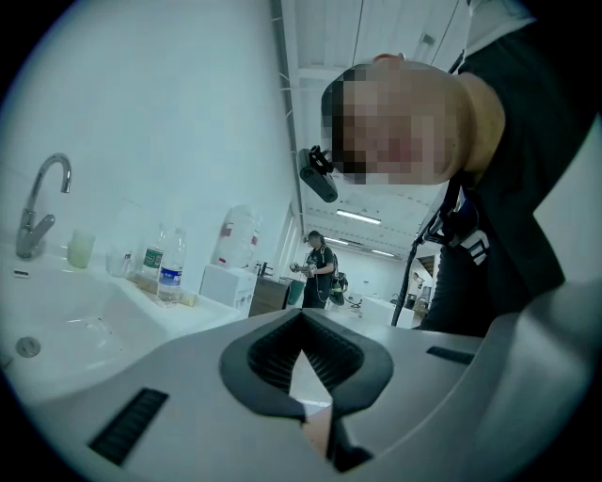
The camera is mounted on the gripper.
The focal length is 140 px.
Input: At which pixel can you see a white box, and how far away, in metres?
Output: (226, 283), 0.8 metres
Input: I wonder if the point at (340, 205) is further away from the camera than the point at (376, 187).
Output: yes
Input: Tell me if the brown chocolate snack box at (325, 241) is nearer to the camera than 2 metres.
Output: I can't spot any brown chocolate snack box.
